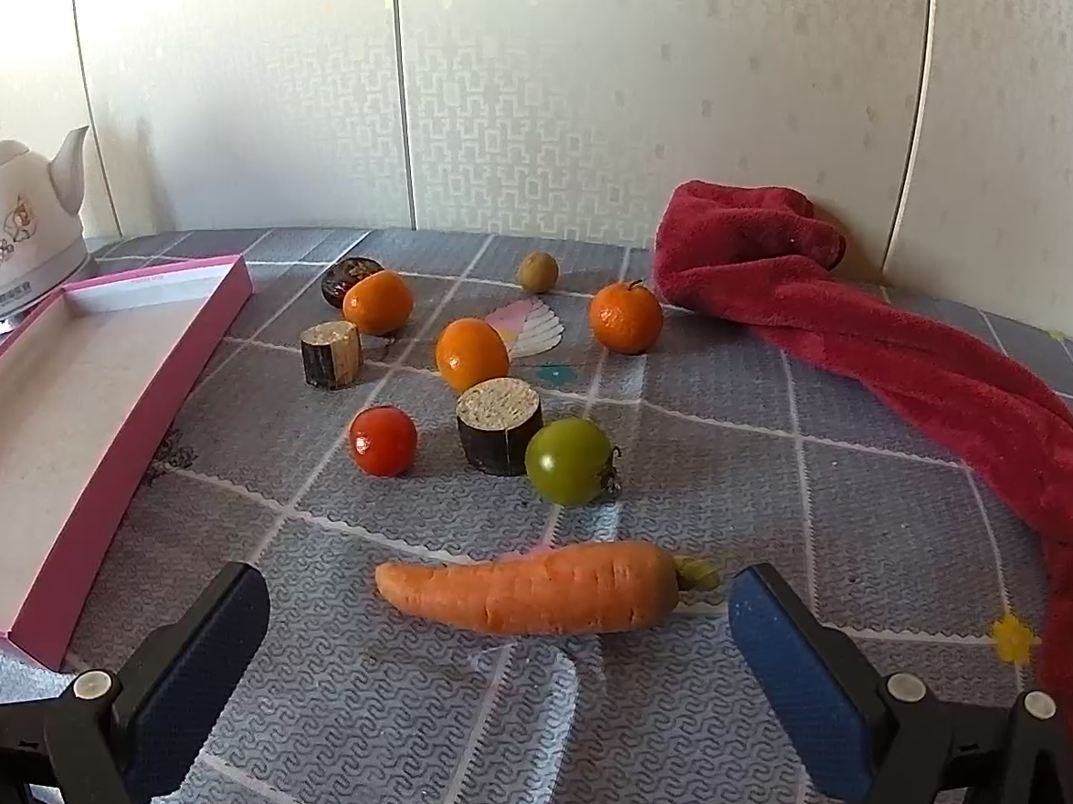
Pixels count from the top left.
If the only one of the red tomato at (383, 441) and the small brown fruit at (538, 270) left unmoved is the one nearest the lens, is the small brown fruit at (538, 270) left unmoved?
No.

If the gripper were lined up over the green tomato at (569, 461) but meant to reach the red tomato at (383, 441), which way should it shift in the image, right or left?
Left.

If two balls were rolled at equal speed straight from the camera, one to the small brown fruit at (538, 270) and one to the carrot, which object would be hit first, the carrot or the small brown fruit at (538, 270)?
The carrot.

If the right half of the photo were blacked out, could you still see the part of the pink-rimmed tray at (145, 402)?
Yes.

